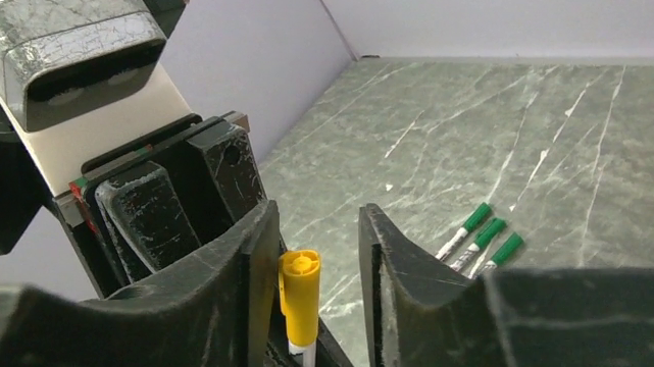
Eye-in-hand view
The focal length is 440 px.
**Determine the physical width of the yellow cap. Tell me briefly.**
Looks like 12 mm.

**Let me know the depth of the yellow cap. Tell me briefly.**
Looks like 141 mm.

